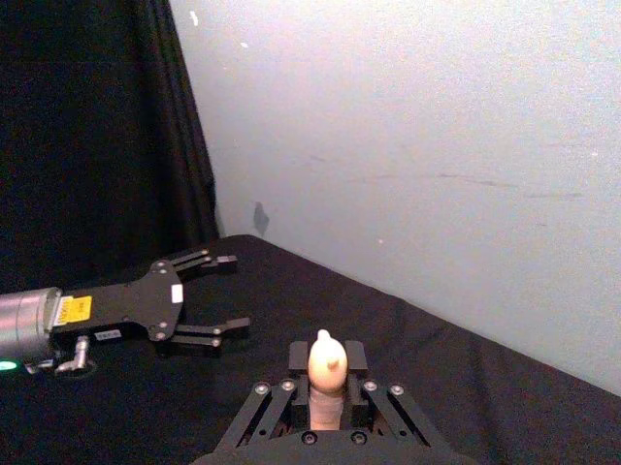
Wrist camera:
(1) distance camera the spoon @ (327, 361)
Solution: Estimated at 5.6 inches.
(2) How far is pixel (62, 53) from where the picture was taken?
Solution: About 29.8 inches from the camera.
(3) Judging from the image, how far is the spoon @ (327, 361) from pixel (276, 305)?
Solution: Straight line: 16.1 inches.
